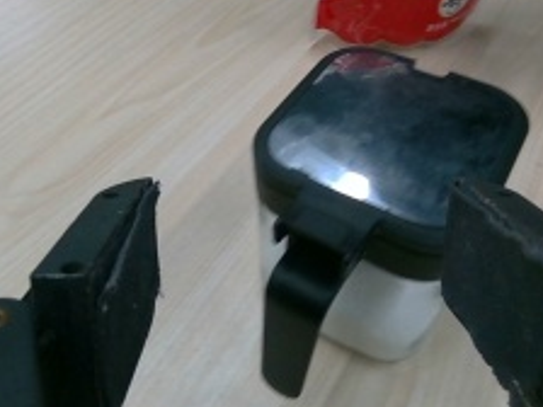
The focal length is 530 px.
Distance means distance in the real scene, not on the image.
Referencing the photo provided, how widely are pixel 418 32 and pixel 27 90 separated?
0.24 m

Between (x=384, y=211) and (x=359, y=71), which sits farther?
(x=359, y=71)

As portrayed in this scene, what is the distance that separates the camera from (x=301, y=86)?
18.4 centimetres

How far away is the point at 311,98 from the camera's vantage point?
17.7 centimetres

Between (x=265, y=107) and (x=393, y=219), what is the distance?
0.567ft

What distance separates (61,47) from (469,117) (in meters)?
0.28

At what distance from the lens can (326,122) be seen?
17.1 centimetres

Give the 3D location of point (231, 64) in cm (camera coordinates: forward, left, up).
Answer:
(33.3, 2.6, 8.9)

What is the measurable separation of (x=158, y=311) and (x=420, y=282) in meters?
0.12

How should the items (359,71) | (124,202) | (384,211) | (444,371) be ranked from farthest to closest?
1. (444,371)
2. (359,71)
3. (384,211)
4. (124,202)

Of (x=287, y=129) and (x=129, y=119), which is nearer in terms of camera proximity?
(x=287, y=129)

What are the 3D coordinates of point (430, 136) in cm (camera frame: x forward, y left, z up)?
(16.6, -5.0, 2.1)

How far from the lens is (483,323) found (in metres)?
0.09

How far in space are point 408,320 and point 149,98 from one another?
203mm

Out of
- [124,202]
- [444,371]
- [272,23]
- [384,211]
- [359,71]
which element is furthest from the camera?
[272,23]

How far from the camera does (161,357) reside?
0.707 ft

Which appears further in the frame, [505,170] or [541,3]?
[541,3]

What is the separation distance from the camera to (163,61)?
33.4 cm

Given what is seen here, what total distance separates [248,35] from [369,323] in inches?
9.10

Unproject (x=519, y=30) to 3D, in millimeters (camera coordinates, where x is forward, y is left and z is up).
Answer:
(356, -169, 118)

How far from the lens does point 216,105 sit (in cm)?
30.8

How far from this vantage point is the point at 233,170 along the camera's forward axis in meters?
0.28

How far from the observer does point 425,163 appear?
160 mm
